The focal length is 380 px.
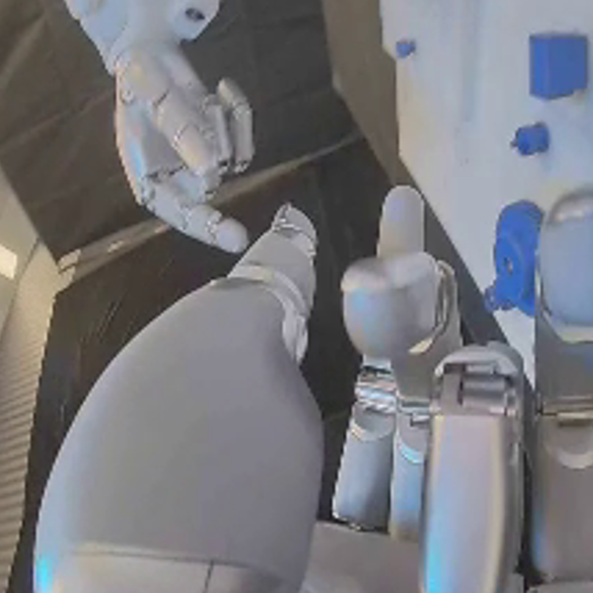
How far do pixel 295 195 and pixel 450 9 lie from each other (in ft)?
3.235

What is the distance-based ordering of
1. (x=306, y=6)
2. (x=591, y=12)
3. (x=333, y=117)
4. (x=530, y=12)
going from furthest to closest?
(x=333, y=117) > (x=306, y=6) > (x=530, y=12) > (x=591, y=12)

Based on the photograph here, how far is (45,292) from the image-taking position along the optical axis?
1.464 meters

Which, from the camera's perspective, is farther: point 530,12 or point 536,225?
point 536,225

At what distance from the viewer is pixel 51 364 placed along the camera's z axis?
1185 mm

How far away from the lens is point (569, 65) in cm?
11.9

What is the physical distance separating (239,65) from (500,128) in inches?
43.16

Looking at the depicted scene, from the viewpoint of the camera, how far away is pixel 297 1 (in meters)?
1.039

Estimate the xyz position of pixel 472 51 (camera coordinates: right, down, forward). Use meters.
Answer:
(0.113, -0.131, 0.210)

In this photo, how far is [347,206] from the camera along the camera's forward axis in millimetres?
1080

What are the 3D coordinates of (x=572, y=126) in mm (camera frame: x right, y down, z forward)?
(132, -68, 144)

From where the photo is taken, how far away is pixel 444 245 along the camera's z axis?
1.167ft

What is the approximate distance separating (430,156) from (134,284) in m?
1.110

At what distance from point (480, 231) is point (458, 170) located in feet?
0.159

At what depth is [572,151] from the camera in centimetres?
15.0

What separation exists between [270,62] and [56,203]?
2.864ft

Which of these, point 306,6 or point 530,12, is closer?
point 530,12

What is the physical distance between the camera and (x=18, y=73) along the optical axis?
0.949m

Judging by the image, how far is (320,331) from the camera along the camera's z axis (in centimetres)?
87.2

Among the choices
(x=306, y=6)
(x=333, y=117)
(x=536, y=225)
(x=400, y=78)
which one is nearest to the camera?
(x=536, y=225)

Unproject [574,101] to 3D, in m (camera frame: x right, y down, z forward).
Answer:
(0.124, -0.073, 0.131)

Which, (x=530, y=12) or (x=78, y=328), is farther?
(x=78, y=328)

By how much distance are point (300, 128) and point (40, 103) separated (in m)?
0.903
